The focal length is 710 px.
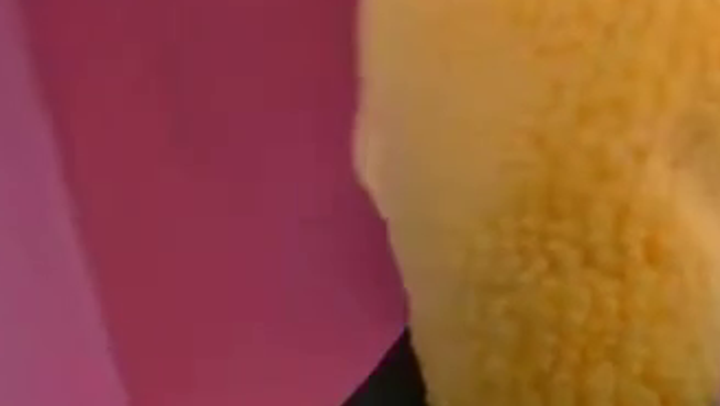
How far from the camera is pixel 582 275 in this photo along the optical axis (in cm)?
5.9

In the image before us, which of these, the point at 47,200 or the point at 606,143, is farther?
the point at 47,200

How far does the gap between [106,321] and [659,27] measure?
173 mm

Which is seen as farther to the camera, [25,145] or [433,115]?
[25,145]

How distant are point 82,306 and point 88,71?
6.2 cm

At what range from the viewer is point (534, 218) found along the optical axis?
61 millimetres

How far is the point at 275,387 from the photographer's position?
0.206 metres

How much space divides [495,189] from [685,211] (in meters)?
0.017

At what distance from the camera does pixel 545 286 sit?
5.9 centimetres

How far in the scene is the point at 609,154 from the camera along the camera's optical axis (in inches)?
2.38

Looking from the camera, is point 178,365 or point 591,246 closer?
point 591,246

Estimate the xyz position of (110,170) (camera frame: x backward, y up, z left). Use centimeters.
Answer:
(-18.8, 0.8, 6.2)

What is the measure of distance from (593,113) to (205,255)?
0.148 meters

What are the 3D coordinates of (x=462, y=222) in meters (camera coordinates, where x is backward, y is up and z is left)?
(-0.064, -0.002, -0.009)

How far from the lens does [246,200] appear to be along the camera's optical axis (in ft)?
0.623

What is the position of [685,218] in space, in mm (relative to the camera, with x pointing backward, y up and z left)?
(-61, -1, -29)

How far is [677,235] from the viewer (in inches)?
2.37

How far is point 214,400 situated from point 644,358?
168 mm

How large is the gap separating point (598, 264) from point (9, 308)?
180 millimetres

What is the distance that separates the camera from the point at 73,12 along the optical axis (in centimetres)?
17.6

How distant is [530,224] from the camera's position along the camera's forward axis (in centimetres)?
6.1
